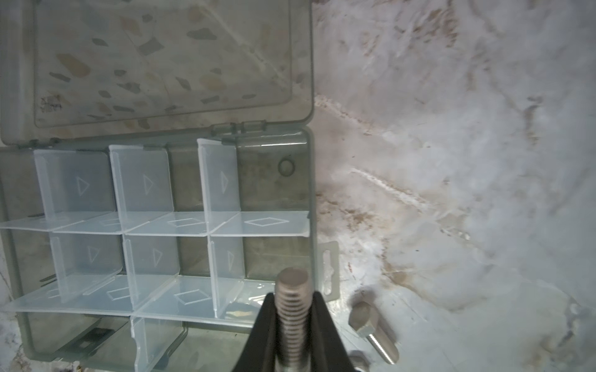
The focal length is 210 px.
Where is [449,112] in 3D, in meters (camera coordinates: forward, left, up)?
(0.164, -0.122, 0.053)

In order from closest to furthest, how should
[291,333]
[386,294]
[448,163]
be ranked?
[291,333]
[448,163]
[386,294]

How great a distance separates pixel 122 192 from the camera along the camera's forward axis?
0.158 m

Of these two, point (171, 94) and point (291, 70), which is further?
point (171, 94)

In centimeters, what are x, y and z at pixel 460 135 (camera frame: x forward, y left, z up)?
(16.5, -13.1, 3.6)

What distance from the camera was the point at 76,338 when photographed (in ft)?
0.747

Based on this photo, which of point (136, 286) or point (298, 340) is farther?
point (136, 286)

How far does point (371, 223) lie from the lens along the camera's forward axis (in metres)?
0.184

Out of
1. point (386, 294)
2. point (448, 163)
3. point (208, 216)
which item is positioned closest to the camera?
point (208, 216)

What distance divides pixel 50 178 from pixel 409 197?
0.299 meters

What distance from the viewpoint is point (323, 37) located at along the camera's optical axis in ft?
0.565

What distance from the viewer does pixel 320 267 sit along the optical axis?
0.197m

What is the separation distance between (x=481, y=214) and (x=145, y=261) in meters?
0.285

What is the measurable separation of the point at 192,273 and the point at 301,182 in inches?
5.85

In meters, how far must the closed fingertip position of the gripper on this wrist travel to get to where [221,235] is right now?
0.079

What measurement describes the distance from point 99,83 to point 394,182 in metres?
0.301

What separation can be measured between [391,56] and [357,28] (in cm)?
3.4

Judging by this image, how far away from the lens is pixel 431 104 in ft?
0.543

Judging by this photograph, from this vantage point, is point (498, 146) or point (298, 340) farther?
point (498, 146)

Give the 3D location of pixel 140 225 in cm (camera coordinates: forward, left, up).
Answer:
(17.6, 13.0, -3.2)

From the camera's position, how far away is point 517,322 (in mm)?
173

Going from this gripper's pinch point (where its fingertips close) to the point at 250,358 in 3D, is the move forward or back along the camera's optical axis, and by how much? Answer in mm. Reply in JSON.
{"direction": "back", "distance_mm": 34}

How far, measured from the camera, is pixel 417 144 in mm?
171

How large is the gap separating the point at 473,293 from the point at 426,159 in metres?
0.114

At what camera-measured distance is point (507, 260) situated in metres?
0.169

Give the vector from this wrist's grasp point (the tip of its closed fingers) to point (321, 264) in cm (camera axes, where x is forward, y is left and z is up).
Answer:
(10.2, -2.7, -2.0)

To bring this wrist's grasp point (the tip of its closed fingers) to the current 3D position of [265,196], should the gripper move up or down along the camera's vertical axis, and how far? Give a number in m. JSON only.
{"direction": "up", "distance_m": 0.040}
